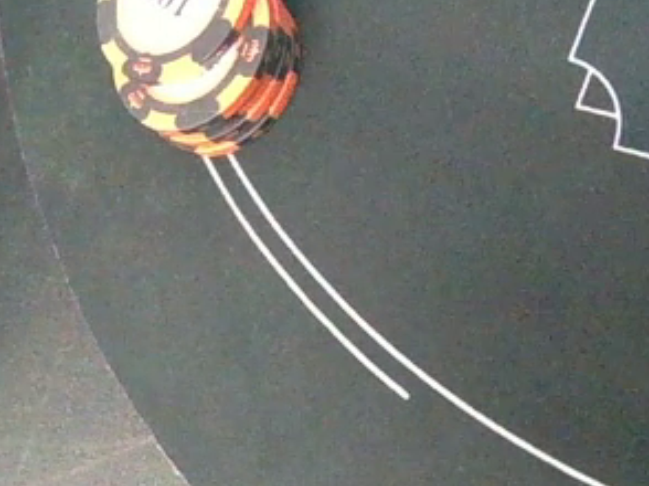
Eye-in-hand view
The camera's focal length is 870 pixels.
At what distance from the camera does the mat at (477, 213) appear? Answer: 0.164 m
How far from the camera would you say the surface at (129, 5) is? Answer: 0.194 m
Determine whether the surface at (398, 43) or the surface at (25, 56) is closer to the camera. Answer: the surface at (398, 43)
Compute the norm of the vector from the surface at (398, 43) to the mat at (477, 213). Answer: 0.042 m
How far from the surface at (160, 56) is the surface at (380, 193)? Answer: 0.055 m
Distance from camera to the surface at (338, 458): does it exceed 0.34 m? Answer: no
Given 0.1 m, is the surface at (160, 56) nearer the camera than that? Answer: no
